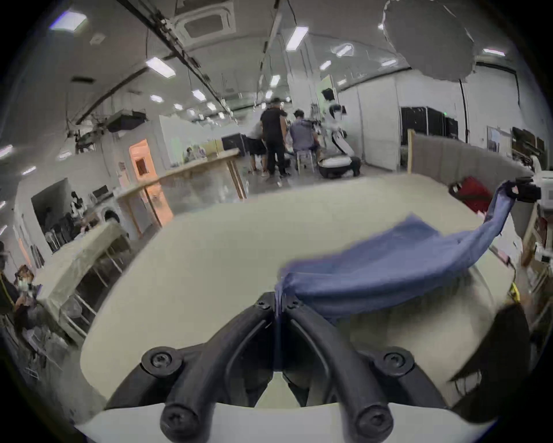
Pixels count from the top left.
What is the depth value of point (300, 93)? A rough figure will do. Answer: That's 452 cm.
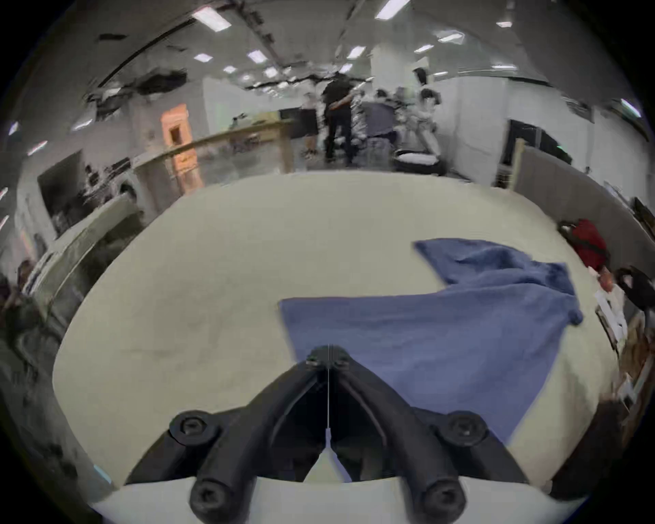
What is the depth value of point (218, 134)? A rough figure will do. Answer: That's 123 cm.
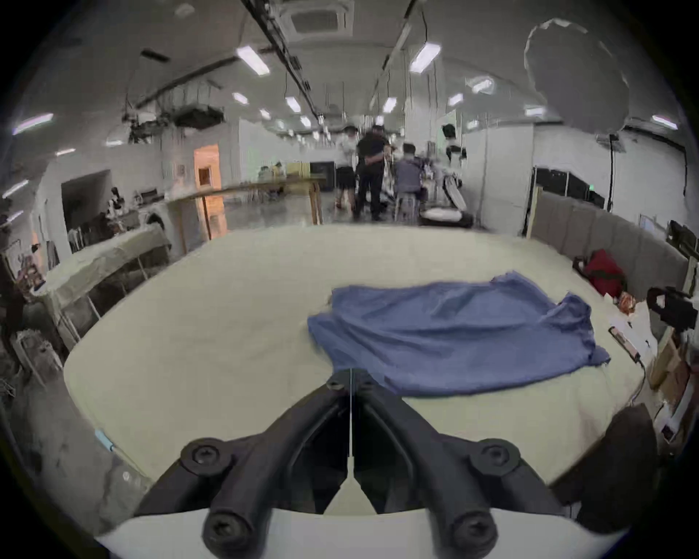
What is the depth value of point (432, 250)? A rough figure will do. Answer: That's 76 cm.
